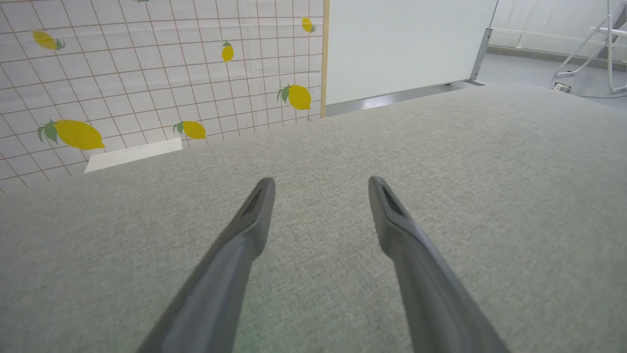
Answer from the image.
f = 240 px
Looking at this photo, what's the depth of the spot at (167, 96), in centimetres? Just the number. 60.8
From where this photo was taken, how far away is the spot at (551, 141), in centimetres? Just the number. 24.3
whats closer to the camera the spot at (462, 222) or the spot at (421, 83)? spot at (462, 222)
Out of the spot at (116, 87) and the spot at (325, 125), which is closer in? spot at (325, 125)
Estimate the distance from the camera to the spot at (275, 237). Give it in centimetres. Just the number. 14.0
